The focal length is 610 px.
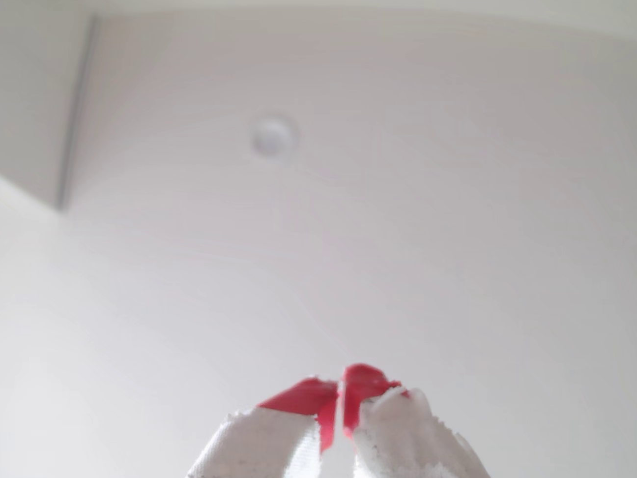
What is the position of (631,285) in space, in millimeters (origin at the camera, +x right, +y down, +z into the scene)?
(794, 110, 1330)

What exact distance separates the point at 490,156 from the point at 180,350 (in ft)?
2.84

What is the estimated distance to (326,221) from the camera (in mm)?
1394

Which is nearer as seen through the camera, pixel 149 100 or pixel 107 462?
pixel 107 462

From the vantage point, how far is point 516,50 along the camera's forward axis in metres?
1.46

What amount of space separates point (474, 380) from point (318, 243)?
47.5 cm

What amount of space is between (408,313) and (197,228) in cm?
52.2

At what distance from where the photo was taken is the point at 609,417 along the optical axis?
126.5cm

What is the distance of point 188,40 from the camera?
1.50 meters

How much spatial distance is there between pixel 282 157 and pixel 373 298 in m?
0.39

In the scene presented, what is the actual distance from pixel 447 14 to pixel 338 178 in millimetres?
558

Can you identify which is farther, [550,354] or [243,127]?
[243,127]

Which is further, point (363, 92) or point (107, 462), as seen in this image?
point (363, 92)

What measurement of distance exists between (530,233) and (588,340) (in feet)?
0.98

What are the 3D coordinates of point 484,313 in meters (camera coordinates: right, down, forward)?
(0.381, 0.167, 1.335)

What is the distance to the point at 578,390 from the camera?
1285 millimetres

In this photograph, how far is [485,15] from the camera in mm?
1484

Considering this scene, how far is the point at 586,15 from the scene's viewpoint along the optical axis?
55.55 inches

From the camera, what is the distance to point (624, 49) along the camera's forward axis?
146.3 centimetres

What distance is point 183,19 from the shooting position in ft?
4.95

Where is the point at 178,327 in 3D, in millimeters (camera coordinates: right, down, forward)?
(-319, 202, 1357)
